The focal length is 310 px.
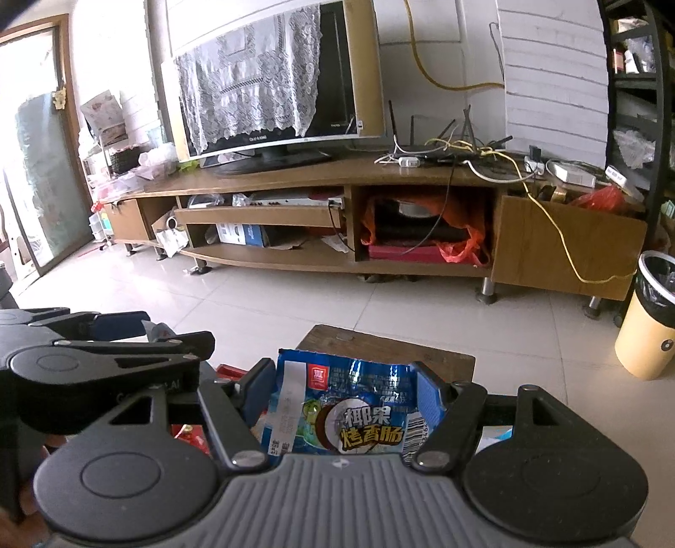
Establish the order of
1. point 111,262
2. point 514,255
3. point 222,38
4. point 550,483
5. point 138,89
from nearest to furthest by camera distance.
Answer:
point 550,483, point 514,255, point 222,38, point 138,89, point 111,262

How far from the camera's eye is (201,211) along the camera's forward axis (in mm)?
1009

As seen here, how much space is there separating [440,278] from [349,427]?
96.2cm

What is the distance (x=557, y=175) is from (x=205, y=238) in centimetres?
126.8

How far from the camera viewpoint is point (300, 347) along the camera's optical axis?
19.35 inches

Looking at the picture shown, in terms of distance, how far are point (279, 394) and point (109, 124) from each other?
209.4 centimetres

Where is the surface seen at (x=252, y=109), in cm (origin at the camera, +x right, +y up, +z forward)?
(-30.8, 64.9, 93.9)

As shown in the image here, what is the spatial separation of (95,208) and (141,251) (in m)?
0.505

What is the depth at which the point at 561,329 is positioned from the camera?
0.747m

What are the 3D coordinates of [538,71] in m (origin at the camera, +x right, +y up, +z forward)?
(0.632, 0.712, 0.657)

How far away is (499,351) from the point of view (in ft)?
2.406

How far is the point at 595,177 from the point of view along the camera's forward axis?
2.008 ft

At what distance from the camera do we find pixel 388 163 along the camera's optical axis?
846mm

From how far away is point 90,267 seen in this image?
161.3 cm

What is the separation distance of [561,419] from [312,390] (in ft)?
0.324

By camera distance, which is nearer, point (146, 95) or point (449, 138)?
point (449, 138)

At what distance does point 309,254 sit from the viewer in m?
1.017

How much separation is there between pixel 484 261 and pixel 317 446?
0.823m

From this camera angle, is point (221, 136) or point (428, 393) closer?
point (428, 393)

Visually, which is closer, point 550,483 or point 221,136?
point 550,483

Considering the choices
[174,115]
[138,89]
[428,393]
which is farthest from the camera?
[138,89]

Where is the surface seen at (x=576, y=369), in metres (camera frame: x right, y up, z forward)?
(0.611, -0.195, 0.630)

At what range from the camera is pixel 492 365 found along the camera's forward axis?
0.703 meters
